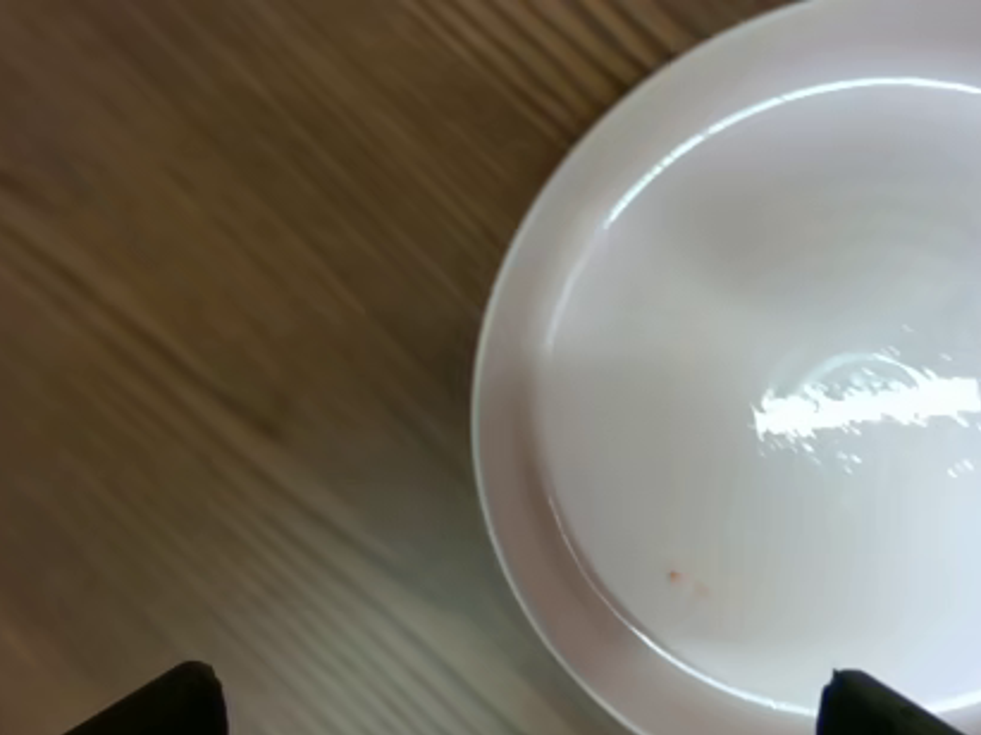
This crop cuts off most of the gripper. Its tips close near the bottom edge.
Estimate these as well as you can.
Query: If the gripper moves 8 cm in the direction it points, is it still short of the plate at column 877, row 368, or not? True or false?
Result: True.
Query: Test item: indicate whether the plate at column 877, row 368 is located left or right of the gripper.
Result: Right.
